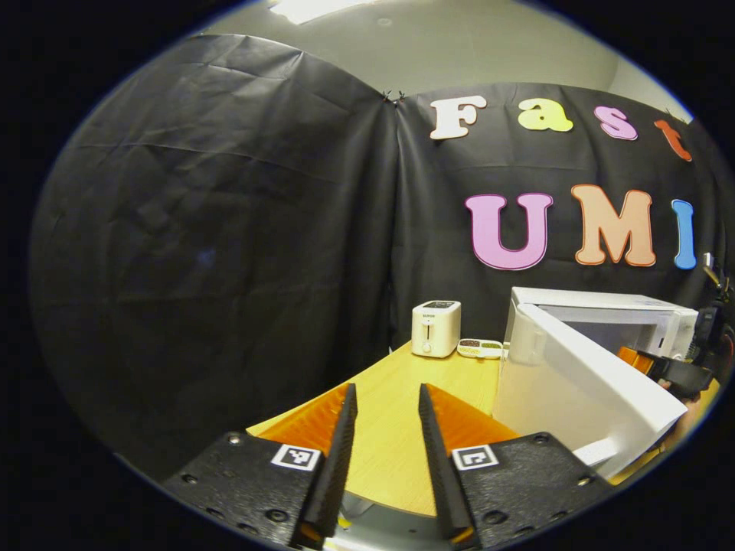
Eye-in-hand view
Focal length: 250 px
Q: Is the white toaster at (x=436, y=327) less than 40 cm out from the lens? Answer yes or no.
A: no
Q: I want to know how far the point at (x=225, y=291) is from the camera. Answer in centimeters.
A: 48.2 cm
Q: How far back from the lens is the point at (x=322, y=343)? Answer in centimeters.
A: 68.7 cm
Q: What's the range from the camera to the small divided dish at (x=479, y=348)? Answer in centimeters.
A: 68.7 cm
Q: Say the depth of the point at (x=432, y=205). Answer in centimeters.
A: 89.9 cm
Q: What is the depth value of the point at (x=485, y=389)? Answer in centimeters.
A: 45.5 cm
